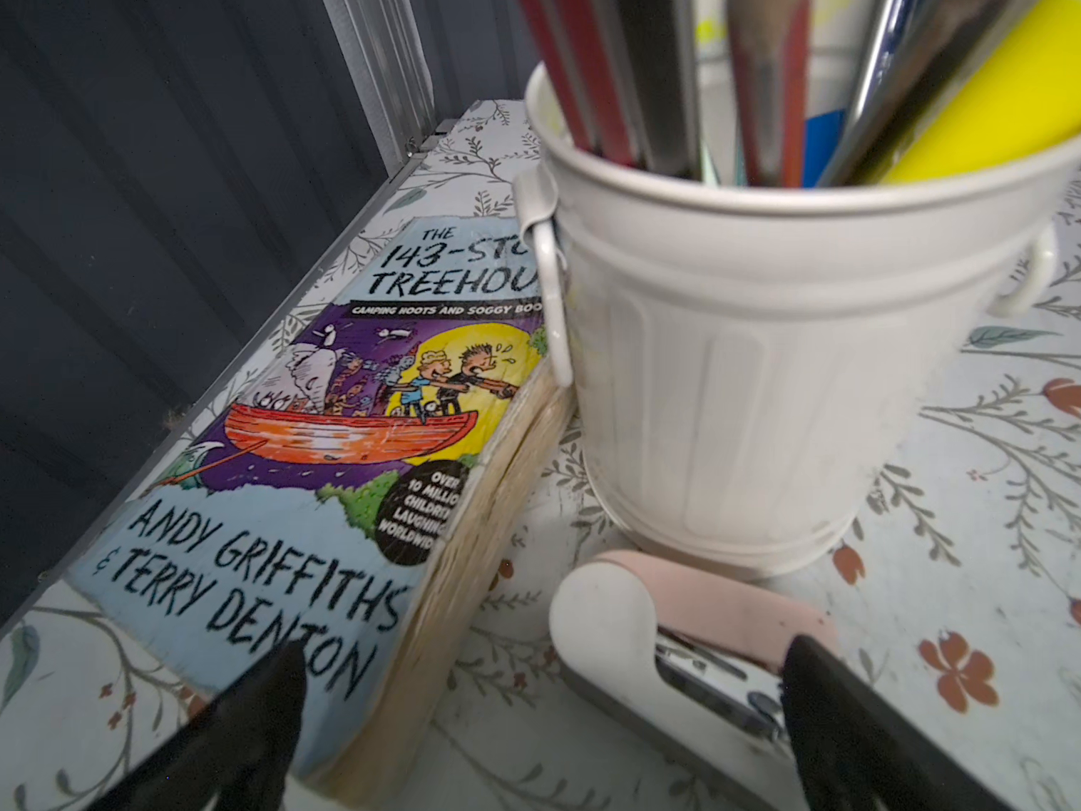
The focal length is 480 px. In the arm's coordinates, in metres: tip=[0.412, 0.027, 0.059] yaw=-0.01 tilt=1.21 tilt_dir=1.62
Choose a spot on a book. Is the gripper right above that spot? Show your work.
Book: at (331, 439)
Spot straight below the gripper: (563, 720)
Offset right in the image ~ -0.074 m
Offset up in the image ~ 0.075 m
Image right, in the arm's axes = (cos(yaw), sin(yaw)) = (cos(-0.01), sin(-0.01)) = (1.000, -0.010)
Image up, in the arm's axes = (-sin(yaw), cos(yaw)) = (0.010, 1.000)
Move = offset right * image right + offset up * image up = -0.074 * (1.000, -0.010) + 0.075 * (0.010, 1.000) = (-0.073, 0.076) m
Goal = tip + move = (0.412, 0.027) + (-0.073, 0.076) = (0.339, 0.103) m
Distance to move = sqrt((-0.073)**2 + 0.076**2) = 0.105 m
Lined up (within 0.02 m)? 0.105 >= 0.02, so no
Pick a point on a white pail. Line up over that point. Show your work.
White pail: at (782, 349)
Spot straight below the gripper: (563, 720)
Offset right in the image ~ 0.047 m
Offset up in the image ~ 0.030 m
Image right, in the arm's axes = (cos(yaw), sin(yaw)) = (cos(-0.01), sin(-0.01)) = (1.000, -0.010)
Image up, in the arm's axes = (-sin(yaw), cos(yaw)) = (0.010, 1.000)
Move = offset right * image right + offset up * image up = 0.047 * (1.000, -0.010) + 0.030 * (0.010, 1.000) = (0.047, 0.030) m
Goal = tip + move = (0.412, 0.027) + (0.047, 0.030) = (0.459, 0.057) m
Distance to move = sqrt(0.047**2 + 0.030**2) = 0.056 m
Lined up already (within 0.02 m)? 0.056 >= 0.02, so no
